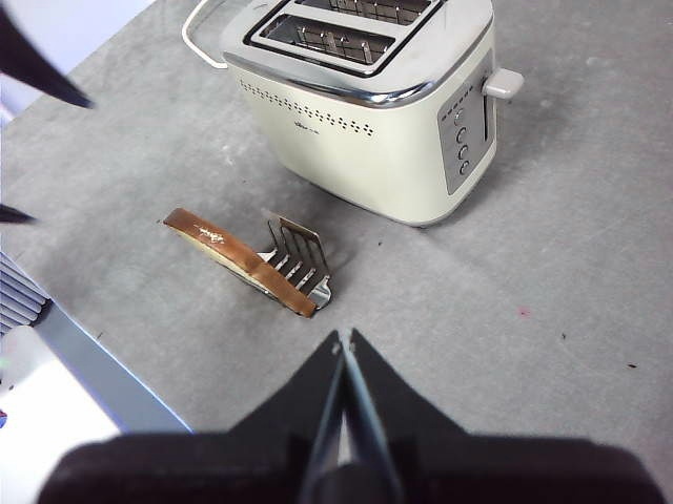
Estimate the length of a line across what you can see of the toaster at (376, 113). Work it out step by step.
Real size ≈ 24.5 cm
Edge pixels: (253, 113), (497, 113)
Size in pixels = 497 − 253 = 244 px
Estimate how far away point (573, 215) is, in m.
0.46
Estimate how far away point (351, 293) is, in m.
0.48
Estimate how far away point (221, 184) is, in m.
0.62
